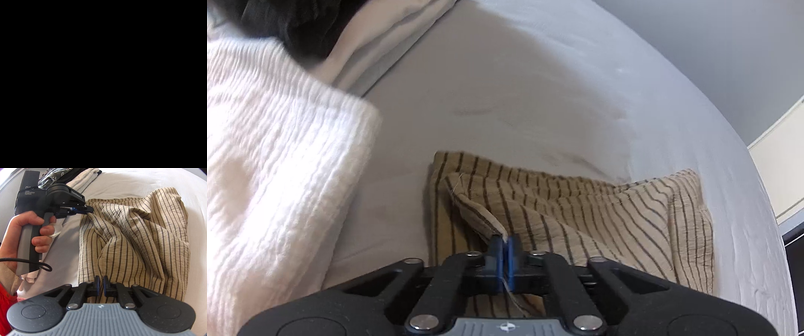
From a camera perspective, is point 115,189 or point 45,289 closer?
point 45,289

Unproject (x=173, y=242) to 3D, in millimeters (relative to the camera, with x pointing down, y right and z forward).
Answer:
(-21, 123, 133)

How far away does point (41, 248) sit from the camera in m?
0.147

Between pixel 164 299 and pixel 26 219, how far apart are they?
8.17 inches

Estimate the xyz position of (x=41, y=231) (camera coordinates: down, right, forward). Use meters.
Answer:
(-0.042, -0.107, 0.141)

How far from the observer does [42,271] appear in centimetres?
27.0

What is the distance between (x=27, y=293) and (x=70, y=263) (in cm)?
21.7

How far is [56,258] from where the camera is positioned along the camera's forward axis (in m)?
0.277

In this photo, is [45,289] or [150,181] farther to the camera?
[150,181]

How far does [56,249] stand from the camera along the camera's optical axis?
0.293m

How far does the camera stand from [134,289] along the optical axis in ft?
0.264

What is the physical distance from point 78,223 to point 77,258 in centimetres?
13.8

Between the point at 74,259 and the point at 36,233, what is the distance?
13.7cm

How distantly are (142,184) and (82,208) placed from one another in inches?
14.31

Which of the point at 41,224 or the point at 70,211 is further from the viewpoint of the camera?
the point at 70,211

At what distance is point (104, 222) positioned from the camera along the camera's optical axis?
0.593ft

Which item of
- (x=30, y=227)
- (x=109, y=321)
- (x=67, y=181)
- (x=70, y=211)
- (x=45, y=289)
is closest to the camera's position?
(x=109, y=321)

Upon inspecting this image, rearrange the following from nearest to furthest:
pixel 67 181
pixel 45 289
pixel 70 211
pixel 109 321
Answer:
pixel 109 321, pixel 70 211, pixel 45 289, pixel 67 181

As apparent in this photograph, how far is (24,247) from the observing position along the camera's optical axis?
4.79 inches

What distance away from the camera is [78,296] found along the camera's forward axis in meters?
0.066

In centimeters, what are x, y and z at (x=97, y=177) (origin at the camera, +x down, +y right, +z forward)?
(-48.7, -3.5, 46.2)

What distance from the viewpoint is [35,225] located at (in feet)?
0.442

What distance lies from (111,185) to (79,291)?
487 millimetres
